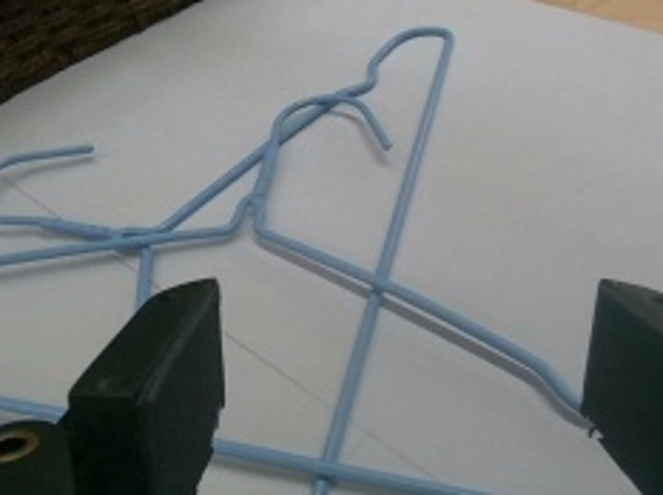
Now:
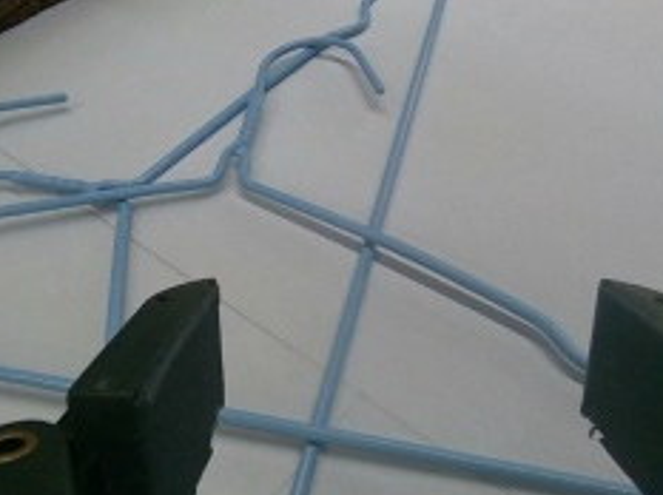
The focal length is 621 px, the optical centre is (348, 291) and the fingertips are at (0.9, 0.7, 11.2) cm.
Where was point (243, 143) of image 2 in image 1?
[259, 193]
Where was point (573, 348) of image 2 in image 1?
[567, 390]
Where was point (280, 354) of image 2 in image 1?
[292, 393]
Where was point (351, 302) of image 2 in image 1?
[359, 346]
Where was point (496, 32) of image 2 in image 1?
[495, 92]
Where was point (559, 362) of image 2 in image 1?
[555, 405]
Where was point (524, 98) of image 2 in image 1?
[522, 154]
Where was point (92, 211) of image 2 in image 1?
[116, 257]
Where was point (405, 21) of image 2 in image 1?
[410, 80]
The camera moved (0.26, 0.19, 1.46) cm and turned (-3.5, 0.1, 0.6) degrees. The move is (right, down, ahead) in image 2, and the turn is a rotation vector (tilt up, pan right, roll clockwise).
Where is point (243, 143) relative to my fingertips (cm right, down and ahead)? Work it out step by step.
Same point in image 1: (259, 193)
Lens distortion: small, but there's too little parallax to triangulate reliably
Depth by eye ≈ 25.7 cm
Right of the camera = (x − centre x) × depth ÷ focal length = (243 − 348) × 25.7 ÷ 621 = -4.3 cm
Down from the camera = (y − centre y) × depth ÷ focal length = (143 − 291) × 25.7 ÷ 621 = -6.1 cm
Offset = (right, down, depth) − fingertips = (-4.3, -6.1, 25.7) − (0.9, 0.7, 11.2) = (-5.2, -6.8, 14.5) cm
Between the fingers? no
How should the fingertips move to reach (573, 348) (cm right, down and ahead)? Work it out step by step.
Same point in image 1: (567, 390)
Lens distortion: small
With the camera's turn undone = (567, 390) rotated by (3.5, -0.1, -0.6) degrees = (565, 349)
Shift in x = 565 − 573 = -8 px, too small to triangulate
Depth by eye ≈ 18.8 cm
Right of the camera = (x − centre x) × depth ÷ focal length = (573 − 348) × 18.8 ÷ 621 = 6.8 cm
Down from the camera = (y − centre y) × depth ÷ focal length = (348 − 291) × 18.8 ÷ 621 = 1.7 cm
Offset = (right, down, depth) − fingertips = (6.8, 1.7, 18.8) − (0.9, 0.7, 11.2) = (5.9, 1.0, 7.6) cm
Between the fingers? no
